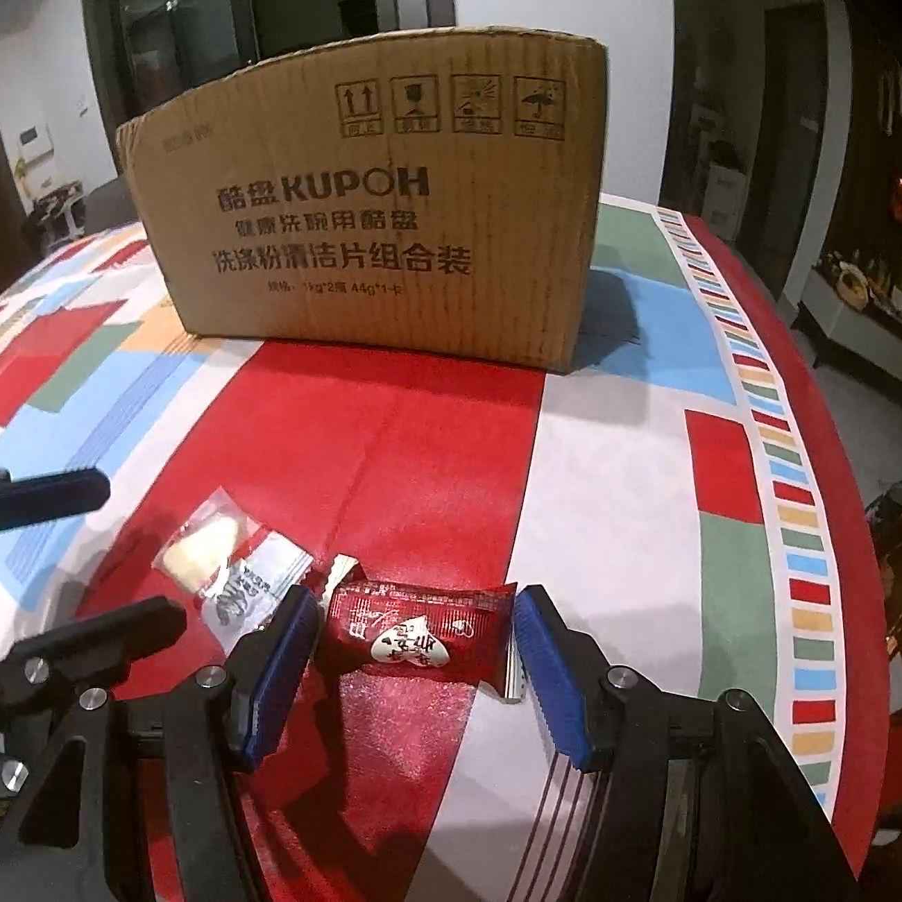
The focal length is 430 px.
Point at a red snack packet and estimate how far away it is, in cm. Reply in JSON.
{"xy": [420, 627], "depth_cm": 10.8}
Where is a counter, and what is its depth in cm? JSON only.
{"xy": [610, 500], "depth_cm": 15.0}
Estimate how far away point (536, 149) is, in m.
0.11
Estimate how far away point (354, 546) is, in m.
0.15
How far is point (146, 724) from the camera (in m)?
0.06
